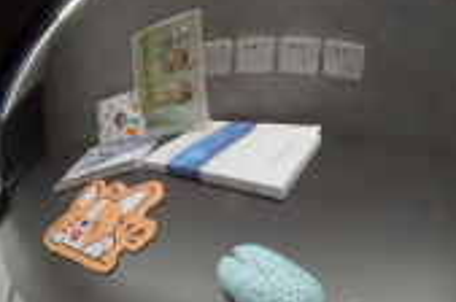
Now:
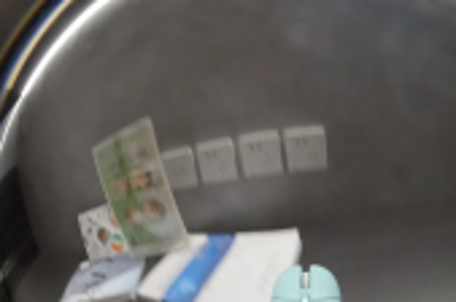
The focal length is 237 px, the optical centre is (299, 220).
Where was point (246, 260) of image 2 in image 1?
[264, 141]
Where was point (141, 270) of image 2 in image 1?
[152, 146]
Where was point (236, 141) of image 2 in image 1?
[277, 40]
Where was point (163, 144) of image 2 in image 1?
[206, 33]
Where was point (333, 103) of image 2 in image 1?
[377, 28]
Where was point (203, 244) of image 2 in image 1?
[223, 126]
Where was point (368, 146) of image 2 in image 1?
[403, 74]
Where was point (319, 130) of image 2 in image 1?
[360, 47]
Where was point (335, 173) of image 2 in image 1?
[367, 89]
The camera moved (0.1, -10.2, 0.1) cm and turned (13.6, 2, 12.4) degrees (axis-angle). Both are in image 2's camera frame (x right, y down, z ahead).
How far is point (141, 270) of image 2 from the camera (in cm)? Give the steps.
Same point in image 1: (152, 146)
Lens distortion: too large to triangulate
Depth ≈ 46.1 cm
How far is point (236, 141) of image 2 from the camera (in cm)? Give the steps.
Same point in image 1: (277, 40)
Lens distortion: too large to triangulate
Depth ≈ 49.4 cm
